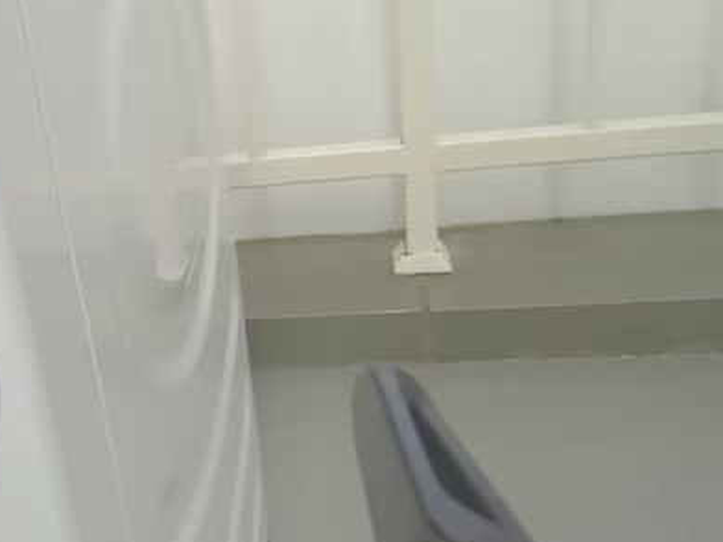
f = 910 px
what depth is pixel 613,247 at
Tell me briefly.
The camera sees pixel 613,247 at a depth of 1.166 m.
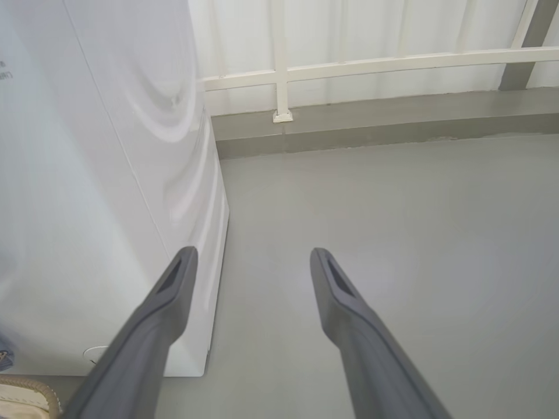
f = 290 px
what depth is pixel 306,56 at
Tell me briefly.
The camera sees pixel 306,56 at a depth of 0.887 m.
